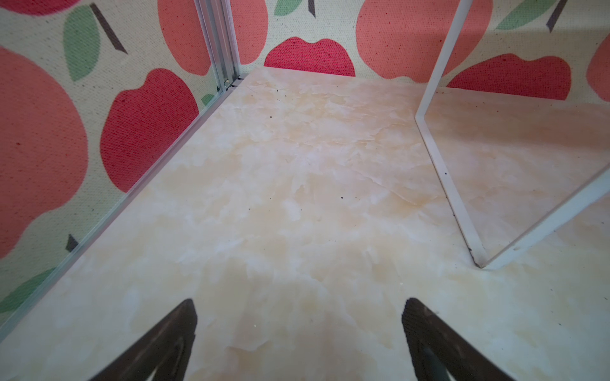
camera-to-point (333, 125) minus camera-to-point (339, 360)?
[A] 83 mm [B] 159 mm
B
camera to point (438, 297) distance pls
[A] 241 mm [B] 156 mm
B
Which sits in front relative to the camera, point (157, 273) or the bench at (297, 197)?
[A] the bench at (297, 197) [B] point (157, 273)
B
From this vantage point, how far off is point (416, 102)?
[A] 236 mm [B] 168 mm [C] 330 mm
C
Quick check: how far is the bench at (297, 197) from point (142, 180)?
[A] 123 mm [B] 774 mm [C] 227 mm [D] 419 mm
C
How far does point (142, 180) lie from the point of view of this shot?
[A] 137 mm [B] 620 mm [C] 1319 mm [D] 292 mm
D
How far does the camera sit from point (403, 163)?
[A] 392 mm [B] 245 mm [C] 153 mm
B
